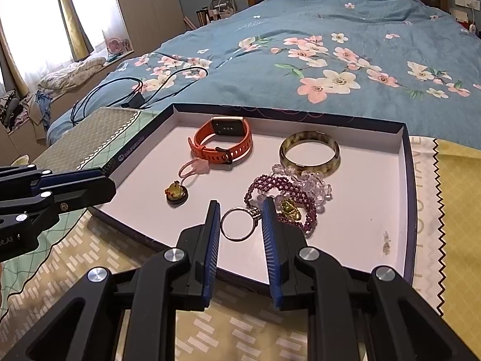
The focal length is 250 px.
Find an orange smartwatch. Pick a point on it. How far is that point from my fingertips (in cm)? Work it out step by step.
Where the fingertips would meet: pixel (241, 215), depth ~ 12.9 cm
Orange smartwatch: pixel (218, 125), depth ~ 30.0 cm
Forward = object depth - fingertip depth = 30.0 - 12.9 = 17.1 cm
Right of the fingertips ~ -2.6 cm
Down from the fingertips ~ -6.1 cm
Straight-line distance = sqrt(forward**2 + right**2 + down**2) = sqrt(17.1**2 + (-2.6)**2 + (-6.1)**2) = 18.3 cm
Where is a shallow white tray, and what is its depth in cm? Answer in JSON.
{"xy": [366, 227], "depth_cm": 17.5}
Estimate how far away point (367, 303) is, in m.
0.062
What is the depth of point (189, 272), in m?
0.075
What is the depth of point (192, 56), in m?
1.018
